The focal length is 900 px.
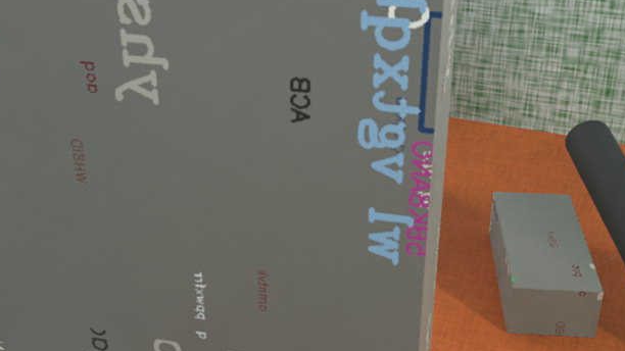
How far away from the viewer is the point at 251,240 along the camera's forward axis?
293mm

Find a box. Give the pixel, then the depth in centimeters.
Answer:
(543, 266), 52.5 centimeters

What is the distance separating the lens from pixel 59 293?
0.324 m

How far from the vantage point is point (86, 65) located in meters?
0.276

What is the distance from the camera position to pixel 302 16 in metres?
0.252

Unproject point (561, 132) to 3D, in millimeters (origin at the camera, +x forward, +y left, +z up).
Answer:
(751, -205, 36)

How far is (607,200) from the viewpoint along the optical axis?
39.8cm

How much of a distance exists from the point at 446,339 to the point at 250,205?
0.265 metres

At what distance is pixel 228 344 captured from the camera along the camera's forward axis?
0.317 metres

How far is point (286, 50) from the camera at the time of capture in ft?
0.847

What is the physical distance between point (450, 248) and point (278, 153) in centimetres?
34.7

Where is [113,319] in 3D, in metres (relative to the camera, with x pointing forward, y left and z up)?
(0.324, 0.073, -0.053)

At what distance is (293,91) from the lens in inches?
10.38
